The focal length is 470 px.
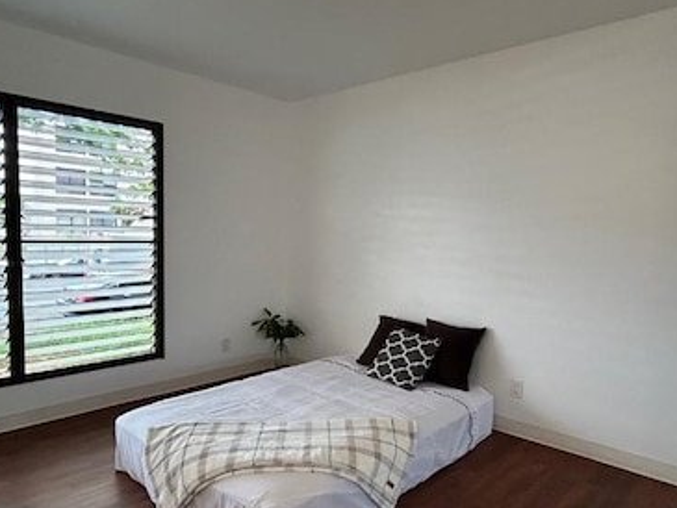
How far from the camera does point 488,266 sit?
3.37 metres

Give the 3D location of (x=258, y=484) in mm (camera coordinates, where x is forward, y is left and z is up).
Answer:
(2018, 335, -999)

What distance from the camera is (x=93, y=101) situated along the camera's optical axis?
362 cm

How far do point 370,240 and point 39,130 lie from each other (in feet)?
8.40

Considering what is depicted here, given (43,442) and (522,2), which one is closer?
(522,2)

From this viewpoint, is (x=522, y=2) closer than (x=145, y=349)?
Yes

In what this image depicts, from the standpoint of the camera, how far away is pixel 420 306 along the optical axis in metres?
3.80

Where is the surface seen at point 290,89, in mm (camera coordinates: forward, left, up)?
(4426, 421, 1492)

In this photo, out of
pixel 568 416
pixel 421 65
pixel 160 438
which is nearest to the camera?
pixel 160 438

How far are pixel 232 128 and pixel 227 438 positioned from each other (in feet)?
9.70

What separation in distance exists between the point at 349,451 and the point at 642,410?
1.79 meters

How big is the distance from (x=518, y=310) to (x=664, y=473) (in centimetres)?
124

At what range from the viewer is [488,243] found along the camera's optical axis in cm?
336

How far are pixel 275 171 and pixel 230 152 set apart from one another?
1.72 feet

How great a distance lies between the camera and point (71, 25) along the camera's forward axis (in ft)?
10.5

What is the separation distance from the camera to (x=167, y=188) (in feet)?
13.2

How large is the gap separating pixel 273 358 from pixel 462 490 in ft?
8.88

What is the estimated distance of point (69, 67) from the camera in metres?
3.48

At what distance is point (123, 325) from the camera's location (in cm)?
385

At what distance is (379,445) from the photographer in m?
2.35

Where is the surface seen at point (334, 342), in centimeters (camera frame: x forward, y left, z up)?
(450, 2, -85)

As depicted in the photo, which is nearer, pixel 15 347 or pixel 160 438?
pixel 160 438

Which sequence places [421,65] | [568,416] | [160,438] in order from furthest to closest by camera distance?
[421,65] > [568,416] > [160,438]
